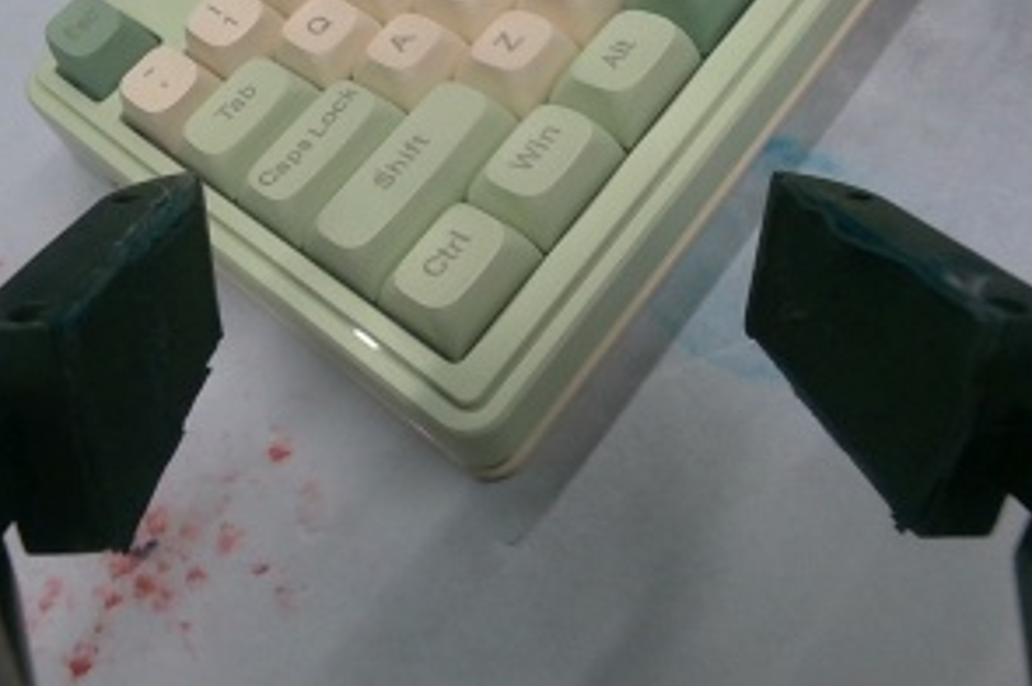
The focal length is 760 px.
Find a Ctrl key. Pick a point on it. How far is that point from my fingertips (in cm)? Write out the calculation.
Where the fingertips would meet: pixel (478, 237), depth ~ 10.8 cm
Ctrl key: pixel (456, 267), depth ~ 11.9 cm
Ahead = object depth - fingertip depth = 11.9 - 10.8 = 1.1 cm
Right of the fingertips ~ -0.3 cm
Down from the fingertips ~ 0.4 cm
Distance = sqrt(ahead**2 + right**2 + down**2) = sqrt(1.1**2 + (-0.3)**2 + 0.4**2) = 1.2 cm
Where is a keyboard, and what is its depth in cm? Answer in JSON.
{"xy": [474, 428], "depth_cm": 11.6}
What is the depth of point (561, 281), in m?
0.121
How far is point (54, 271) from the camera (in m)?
0.079
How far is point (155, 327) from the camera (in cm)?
8.9
